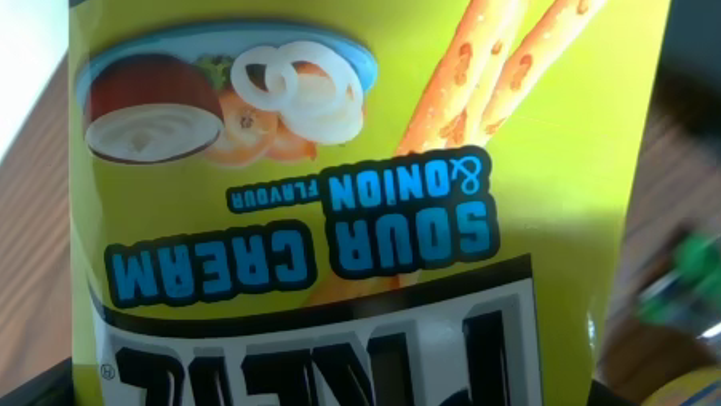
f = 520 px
Operator: Estimate, in the real 3D scene, the distance from the spot at (533,362) to the spot at (91,160).
Robot: around 6.9 centimetres
Operator: Find the depth of the spot at (315,56).
Robot: around 7.2 centimetres
Operator: Depth reading at the spot at (533,362)?
Robot: around 7.5 centimetres
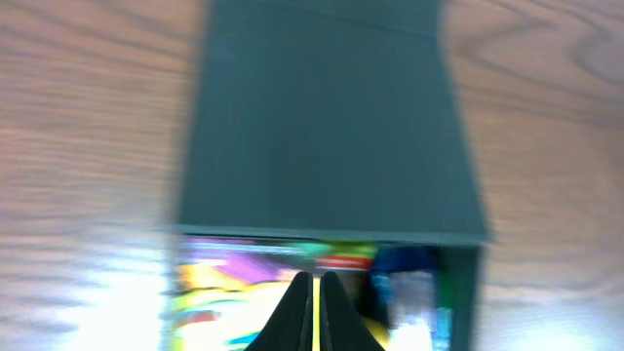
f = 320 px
Operator: Estimate, in the real 3D scene, the distance from the spot at (49,192) to the spot at (230,265).
Robot: around 14.8 centimetres
Operator: Find the depth of the spot at (312,178).
Robot: around 19.3 centimetres
Operator: Depth reading at the spot at (391,264)?
Robot: around 23.1 centimetres
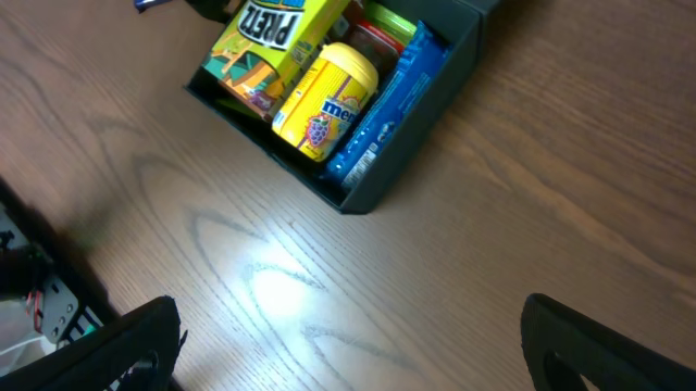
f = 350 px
Operator: Estimate, in the real 3D scene, the distance from the spot at (455,184) to the spot at (531,120).
Robot: around 8.6 centimetres
Operator: Find the depth of the spot at (597,347).
Robot: around 6.5 centimetres
Operator: Depth reading at the spot at (531,120)?
Robot: around 30.9 centimetres
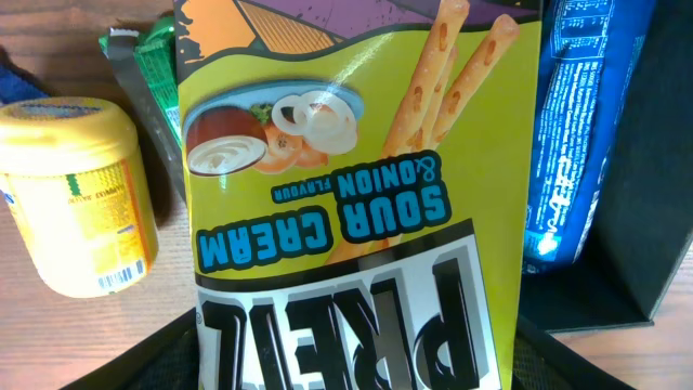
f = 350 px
Operator: Estimate, in the real 3D scene, the distance from the spot at (419,40) to the spot at (566,319).
Robot: around 17.8 centimetres
Operator: Find the depth of the spot at (566,319).
Robot: around 18.2 centimetres
Operator: Depth reading at the spot at (259,198)?
Robot: around 7.3 centimetres
